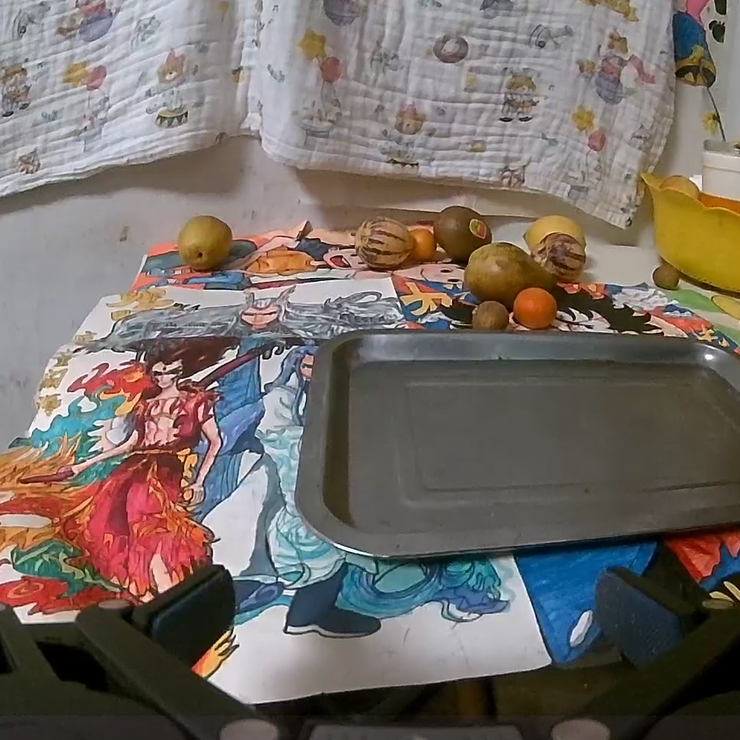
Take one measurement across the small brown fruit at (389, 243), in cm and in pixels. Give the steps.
Real span: about 5.4 cm
Opposite edges: (355, 243), (413, 243)
Apparent span = 413 - 355 = 58 px
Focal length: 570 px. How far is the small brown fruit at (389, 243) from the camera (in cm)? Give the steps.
Distance from the camera = focal length * real span / apparent span = 570 * 5.4 / 58 = 53.1 cm
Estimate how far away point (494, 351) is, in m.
0.370
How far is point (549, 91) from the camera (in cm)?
51.3
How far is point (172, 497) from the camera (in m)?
0.247
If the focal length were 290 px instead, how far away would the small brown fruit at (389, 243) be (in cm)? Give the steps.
Distance from the camera = focal length * real span / apparent span = 290 * 5.4 / 58 = 27.0 cm
